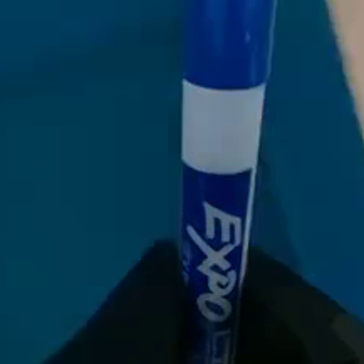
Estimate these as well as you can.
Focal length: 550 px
### What's the distance from my viewpoint to the blue-and-white marker near 220,109? In inches, please.
From the lens, the blue-and-white marker near 220,109 is about 2.7 inches away.

### Figure out whether point 109,94 or point 154,326 is nearer the camera.
Between point 154,326 and point 109,94, the one closer to the camera is point 154,326.

### What's the depth to point 188,185? In inches, please.
The estimated depth of point 188,185 from the camera is 2.9 inches.

### Between point 158,51 and the blue-and-white marker near 220,109, how far is it? In inches, please.
The distance of the blue-and-white marker near 220,109 from point 158,51 is about 5.0 inches.

### Tell me if point 76,97 is beyond 10 inches from the camera. Return a boolean.
false

### What's the distance from my viewpoint to point 333,269? In inches, please.
Measured from the camera, point 333,269 is 7.1 inches away.

